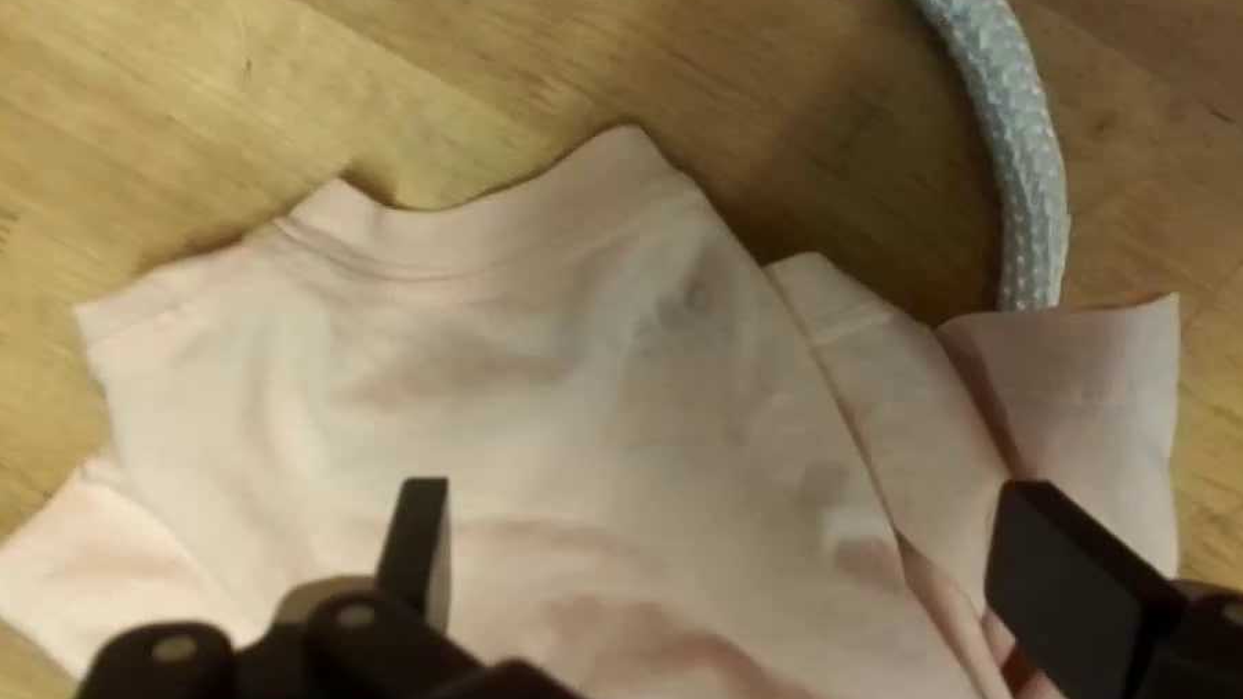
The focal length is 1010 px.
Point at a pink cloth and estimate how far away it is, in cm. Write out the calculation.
Position in the image: (728, 449)
Edge pixels: (94, 369), (1170, 499)
Apparent size = √((1170 - 94)² + (499 - 369)²) = 1084 px
Actual size ≈ 24.5 cm
Distance = focal length × actual size / apparent size = 1010 × 24.5 / 1084 = 22.8 cm
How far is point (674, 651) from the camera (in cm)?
26.6
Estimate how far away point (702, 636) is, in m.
0.259
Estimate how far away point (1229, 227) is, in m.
0.238
